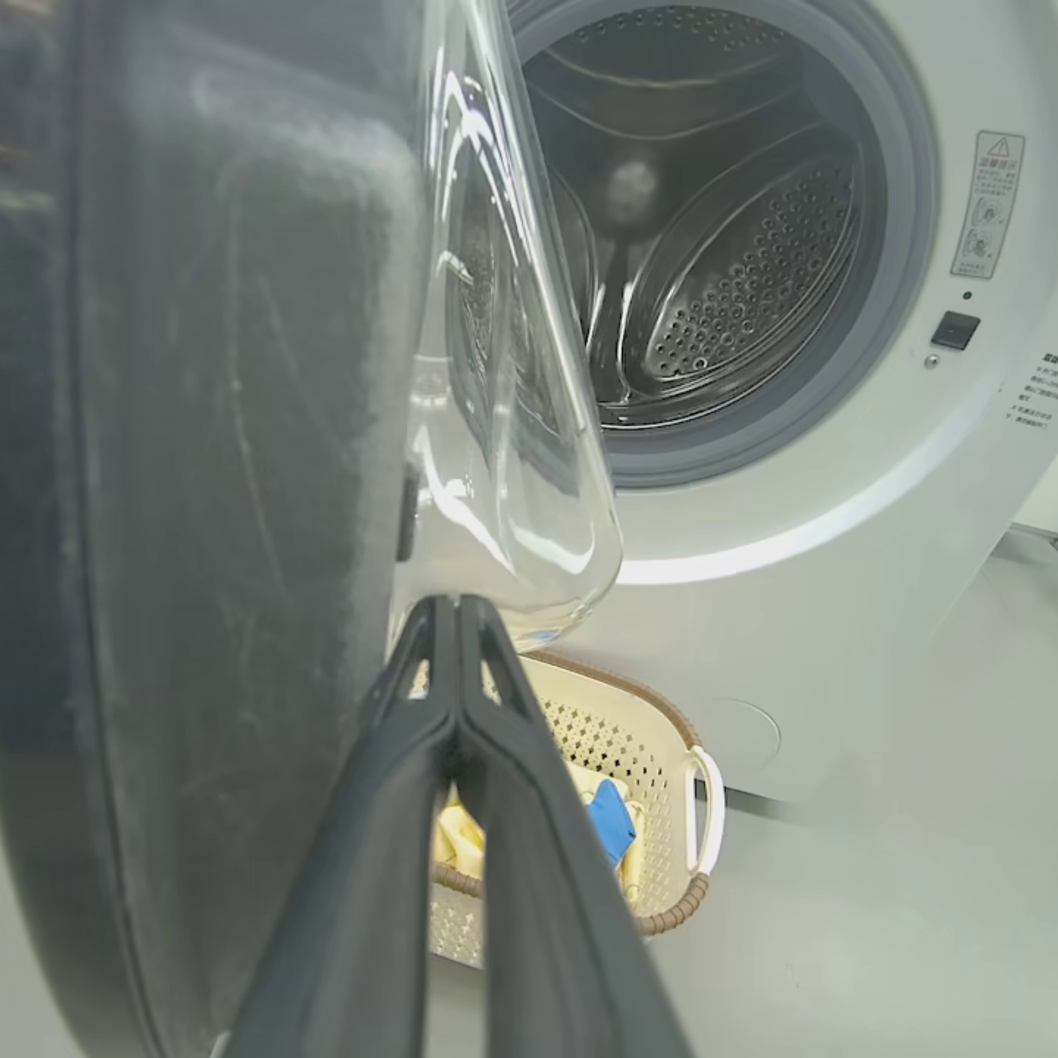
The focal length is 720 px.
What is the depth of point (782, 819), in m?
0.697
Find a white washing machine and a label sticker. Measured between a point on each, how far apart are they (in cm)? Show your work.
White washing machine: pixel (888, 188), depth ≈ 41.4 cm
Label sticker: pixel (999, 149), depth ≈ 39.6 cm
Gap across the image ≈ 5.7 cm
Depth gap = 41.4 - 39.6 = 1.8 cm
Distance = √(gap across the image² + depth gap²) = √(5.7² + 1.8²) = 6.0 cm
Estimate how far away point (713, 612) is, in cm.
57.6
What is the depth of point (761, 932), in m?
0.596
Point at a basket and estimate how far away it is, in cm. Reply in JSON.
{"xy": [620, 729], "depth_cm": 62.2}
